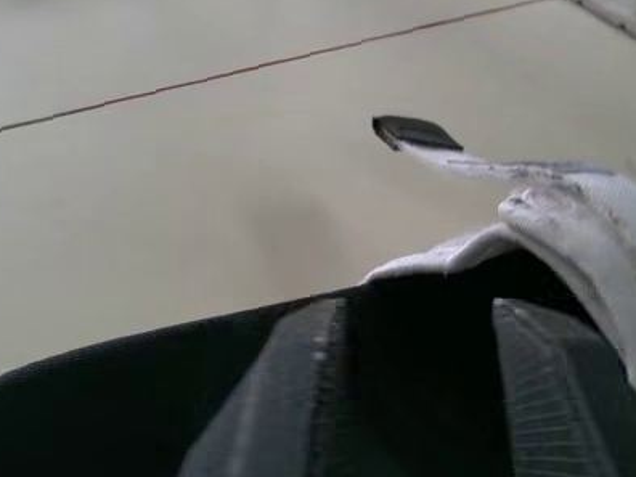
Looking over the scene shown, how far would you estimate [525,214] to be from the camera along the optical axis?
0.463 ft

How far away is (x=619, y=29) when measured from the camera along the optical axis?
0.409m

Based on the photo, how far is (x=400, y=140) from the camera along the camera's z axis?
21.5cm

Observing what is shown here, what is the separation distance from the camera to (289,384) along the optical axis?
0.071m

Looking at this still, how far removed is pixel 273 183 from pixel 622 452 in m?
0.192

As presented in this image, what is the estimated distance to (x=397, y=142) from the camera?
0.216 metres

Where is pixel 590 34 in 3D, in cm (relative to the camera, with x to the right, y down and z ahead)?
(17.4, -13.0, 39.6)

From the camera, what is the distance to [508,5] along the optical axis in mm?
399

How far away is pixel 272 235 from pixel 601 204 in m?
0.118

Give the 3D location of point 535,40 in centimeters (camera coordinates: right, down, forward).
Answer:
(13.0, -11.8, 37.4)

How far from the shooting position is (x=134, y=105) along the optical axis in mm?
258

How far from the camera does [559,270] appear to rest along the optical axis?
135mm

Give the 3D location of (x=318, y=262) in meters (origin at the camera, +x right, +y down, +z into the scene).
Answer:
(0.001, 0.008, 0.219)

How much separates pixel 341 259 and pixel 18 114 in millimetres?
131

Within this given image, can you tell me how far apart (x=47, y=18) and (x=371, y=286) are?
0.206 metres

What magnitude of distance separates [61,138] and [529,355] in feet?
0.668

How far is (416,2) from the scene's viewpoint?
1.223 ft

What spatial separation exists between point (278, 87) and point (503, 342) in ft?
0.701
